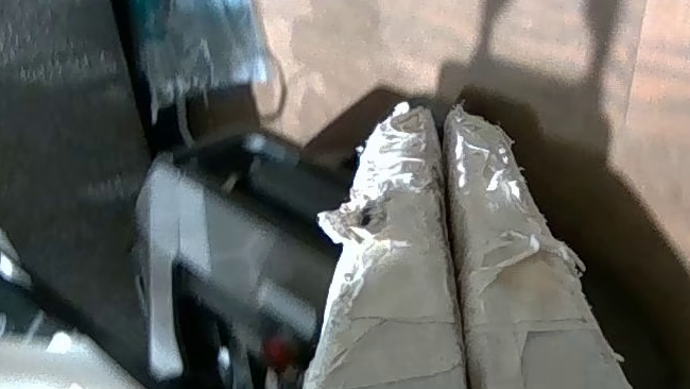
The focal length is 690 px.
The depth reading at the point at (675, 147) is 498 mm.
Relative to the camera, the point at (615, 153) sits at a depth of 537 mm.
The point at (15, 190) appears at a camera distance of 786 mm.
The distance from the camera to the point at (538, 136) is 583 mm.
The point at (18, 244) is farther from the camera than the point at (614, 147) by 279 mm.
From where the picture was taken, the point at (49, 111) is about 781 mm away.
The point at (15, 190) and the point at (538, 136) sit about 574 mm from each other.
